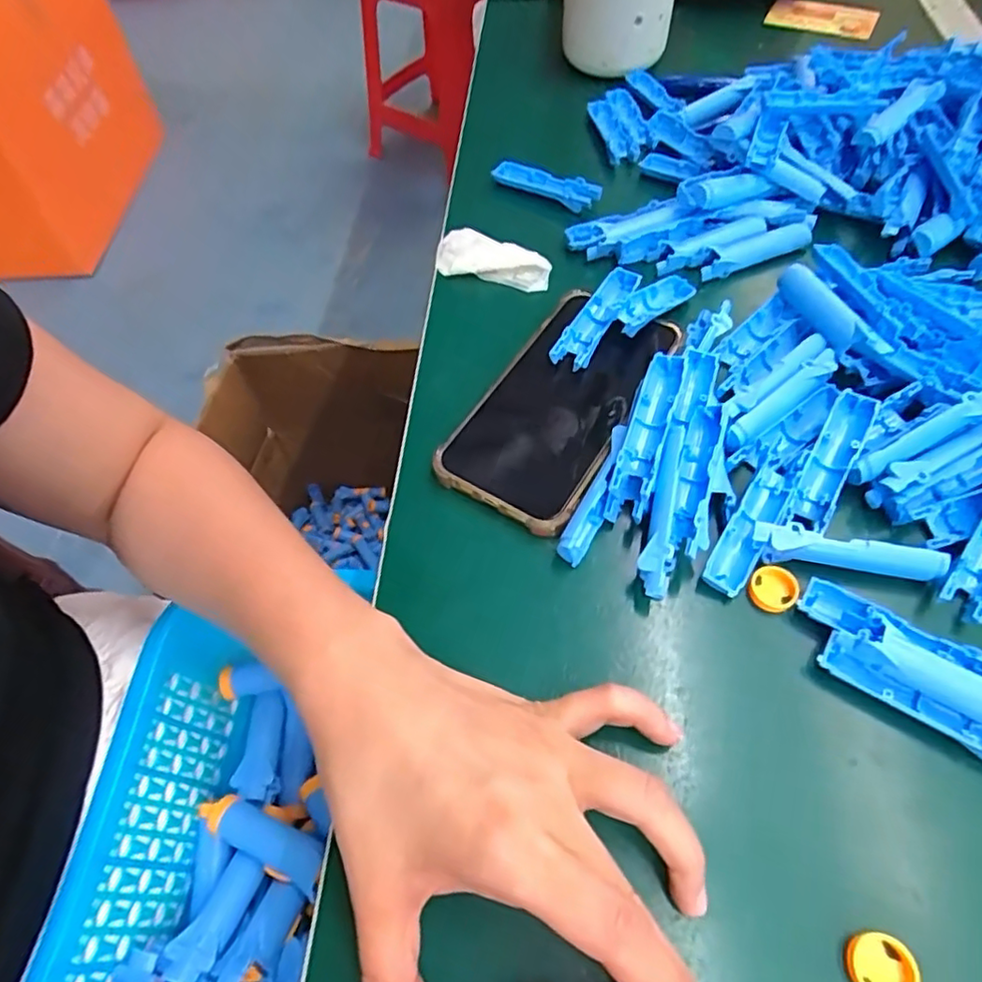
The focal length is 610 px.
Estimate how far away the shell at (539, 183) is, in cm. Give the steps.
Opposite edges: (499, 164), (596, 202)
Real size ≈ 7.3 cm
Apparent size = √((596 - 499)² + (202 - 164)²) = 104 px
Distance from the camera = focal length × real size / apparent size = 610 × 7.3 / 104 = 42.8 cm
